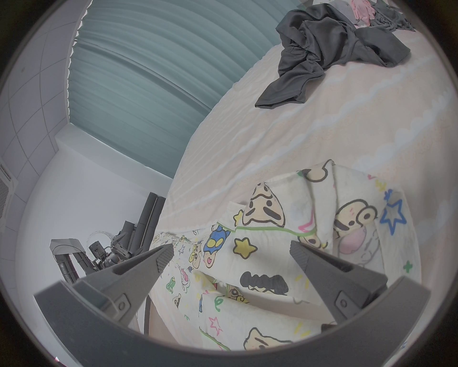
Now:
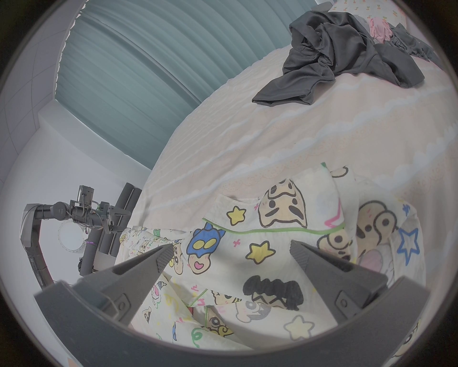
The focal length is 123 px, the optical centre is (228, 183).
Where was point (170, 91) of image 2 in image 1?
[180, 103]
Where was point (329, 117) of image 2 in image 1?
[318, 112]
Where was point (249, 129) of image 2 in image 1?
[254, 132]
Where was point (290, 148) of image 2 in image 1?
[286, 146]
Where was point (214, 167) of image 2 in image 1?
[229, 168]
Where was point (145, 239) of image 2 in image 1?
[173, 239]
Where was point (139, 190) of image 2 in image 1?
[163, 198]
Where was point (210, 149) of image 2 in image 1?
[224, 153]
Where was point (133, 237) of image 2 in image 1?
[164, 238]
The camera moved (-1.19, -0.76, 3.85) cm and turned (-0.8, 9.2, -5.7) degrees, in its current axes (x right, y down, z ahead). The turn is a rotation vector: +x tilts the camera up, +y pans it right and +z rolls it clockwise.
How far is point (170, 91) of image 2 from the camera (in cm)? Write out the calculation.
Same point in image 1: (180, 103)
Lens distortion: too large to triangulate
Estimated depth ~ 111.4 cm
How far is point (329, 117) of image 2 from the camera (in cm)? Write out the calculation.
Same point in image 1: (318, 112)
Lens distortion: too large to triangulate
Estimated depth ~ 11.4 cm
